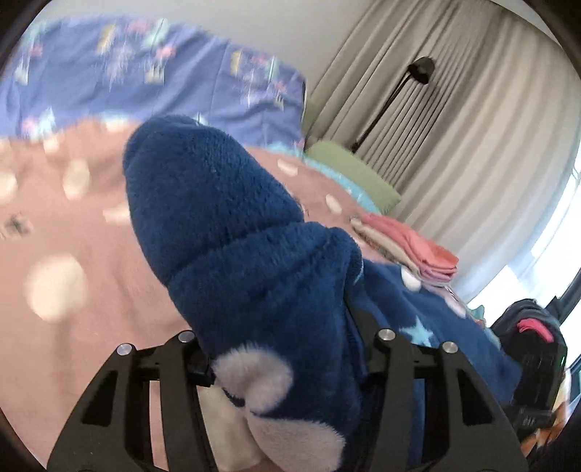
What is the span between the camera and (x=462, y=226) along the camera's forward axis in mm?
864

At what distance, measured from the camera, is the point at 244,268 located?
0.224ft

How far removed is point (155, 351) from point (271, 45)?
1.357m

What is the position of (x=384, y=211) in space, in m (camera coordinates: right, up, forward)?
(0.441, 0.113, 0.950)

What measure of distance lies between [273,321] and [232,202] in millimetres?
41

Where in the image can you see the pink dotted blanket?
(65, 349)

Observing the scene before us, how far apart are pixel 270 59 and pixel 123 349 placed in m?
1.200

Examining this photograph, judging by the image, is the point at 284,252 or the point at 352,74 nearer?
the point at 284,252

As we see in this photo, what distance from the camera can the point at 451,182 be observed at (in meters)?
0.883

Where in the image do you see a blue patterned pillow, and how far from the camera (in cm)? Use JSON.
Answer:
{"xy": [153, 80], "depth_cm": 53.7}

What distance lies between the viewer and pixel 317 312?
0.073 m

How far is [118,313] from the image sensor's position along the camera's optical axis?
0.434 ft

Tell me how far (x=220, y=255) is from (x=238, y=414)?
0.135m

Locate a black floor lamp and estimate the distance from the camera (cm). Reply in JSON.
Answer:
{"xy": [418, 69], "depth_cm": 69.5}

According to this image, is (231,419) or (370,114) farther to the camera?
(370,114)

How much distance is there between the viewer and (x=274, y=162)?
665 millimetres

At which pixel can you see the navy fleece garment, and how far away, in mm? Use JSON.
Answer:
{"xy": [232, 225], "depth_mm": 71}

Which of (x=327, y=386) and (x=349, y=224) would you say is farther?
(x=349, y=224)

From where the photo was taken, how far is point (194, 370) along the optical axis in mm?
65

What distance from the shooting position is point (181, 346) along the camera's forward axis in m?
0.070

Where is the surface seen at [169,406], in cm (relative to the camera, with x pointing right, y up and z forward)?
(-3.4, -4.8, 4.3)

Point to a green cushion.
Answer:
(349, 174)
